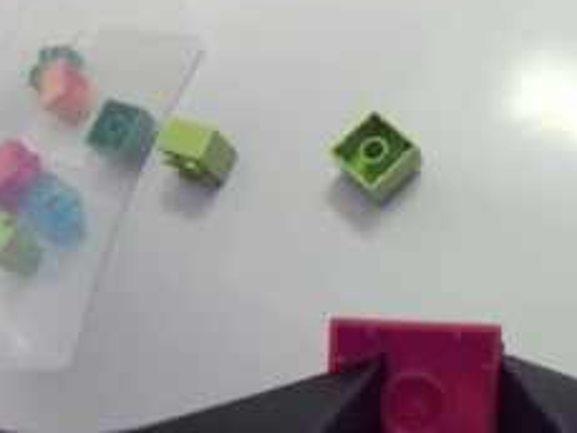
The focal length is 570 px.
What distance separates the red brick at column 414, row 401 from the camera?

9.6 cm.

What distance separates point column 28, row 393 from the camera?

31.9 cm.

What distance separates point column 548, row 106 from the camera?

27.2 cm.

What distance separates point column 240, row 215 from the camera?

30.8 cm.

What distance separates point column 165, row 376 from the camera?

29.1 cm.

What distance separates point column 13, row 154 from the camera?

24.2 cm.

